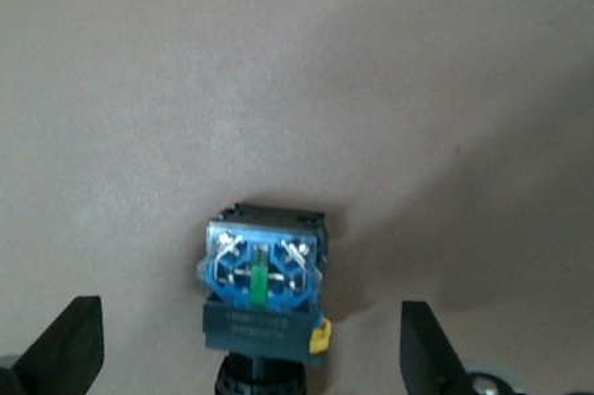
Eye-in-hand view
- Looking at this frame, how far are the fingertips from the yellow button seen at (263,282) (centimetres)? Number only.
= 2.3
